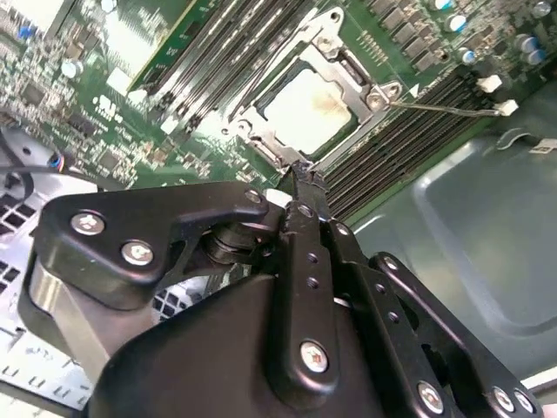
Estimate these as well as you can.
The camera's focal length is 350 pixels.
Question: Find the depth of the point at (281, 341). Roughly is fine. Spell it out.
Answer: six centimetres

Question: Which is the far one, the point at (470, 362) or the point at (332, 196)?
Answer: the point at (332, 196)

Question: Please tell me the depth of the point at (535, 34) as seen from the camera. Roughly is fine. Spell it out.
Answer: nineteen centimetres

Question: Distance from camera to the point at (411, 281): does it exceed 5 centimetres? Return a boolean.
Answer: true

Question: Along the viewing direction, how far away is the point at (426, 100)? Roughly is fine. Spell it out.
Answer: twenty-one centimetres

Question: distance the point at (281, 341) and the point at (130, 224)
Roughly is fine. Spell it out.
Answer: four centimetres

Question: Give an estimate of the distance between the point at (411, 281) and the point at (535, 34). Roughly is fine. Spell it out.
Answer: eighteen centimetres

